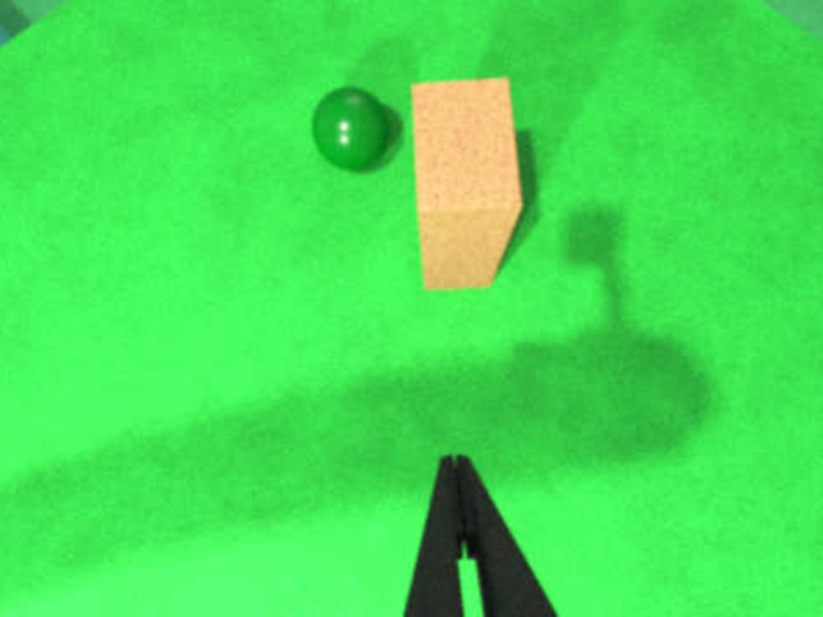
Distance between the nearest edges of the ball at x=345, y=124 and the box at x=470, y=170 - 45 millimetres
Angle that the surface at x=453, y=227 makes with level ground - 90 degrees
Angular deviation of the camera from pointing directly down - 15 degrees
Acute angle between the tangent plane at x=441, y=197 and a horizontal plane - 0 degrees
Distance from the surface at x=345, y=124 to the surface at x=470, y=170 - 153 millimetres
